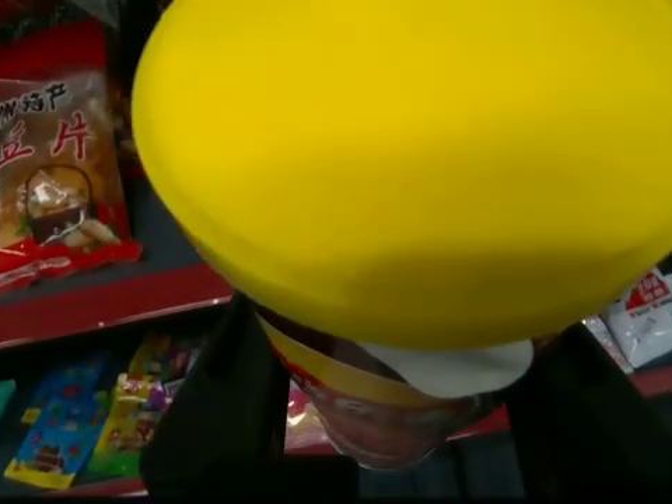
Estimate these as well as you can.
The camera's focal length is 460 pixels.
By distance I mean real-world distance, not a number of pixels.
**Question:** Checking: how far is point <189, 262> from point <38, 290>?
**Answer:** Approximately 14.3 cm

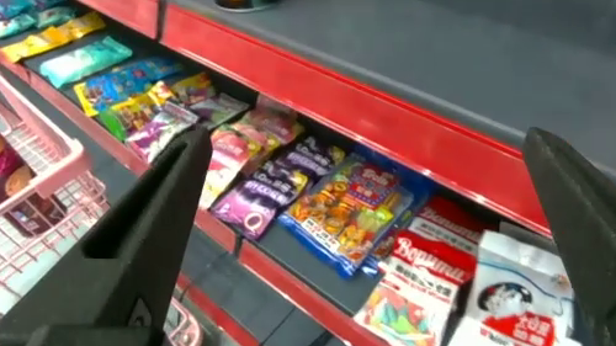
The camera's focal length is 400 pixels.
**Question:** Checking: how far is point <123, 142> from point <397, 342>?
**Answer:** Approximately 67.5 cm

